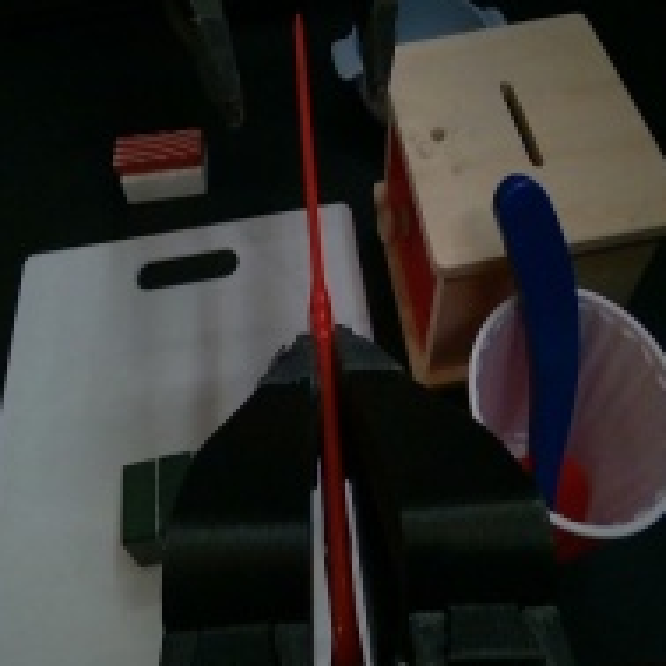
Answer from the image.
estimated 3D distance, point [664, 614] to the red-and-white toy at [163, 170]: 0.422 m
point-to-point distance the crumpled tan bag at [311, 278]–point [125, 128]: not in frame
